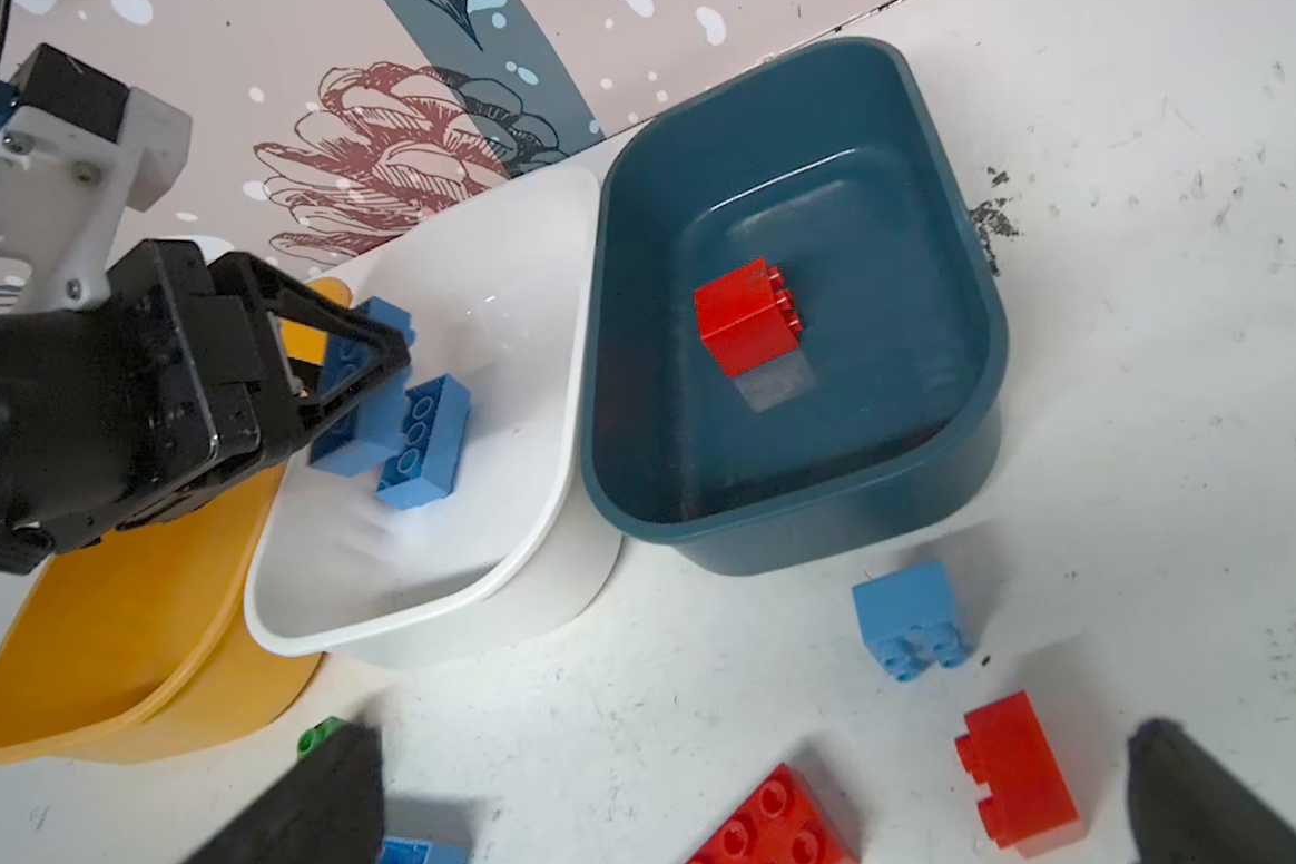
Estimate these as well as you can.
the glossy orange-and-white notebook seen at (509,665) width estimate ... not in the image
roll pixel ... can't see any roll
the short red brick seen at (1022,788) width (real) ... 0.022 m
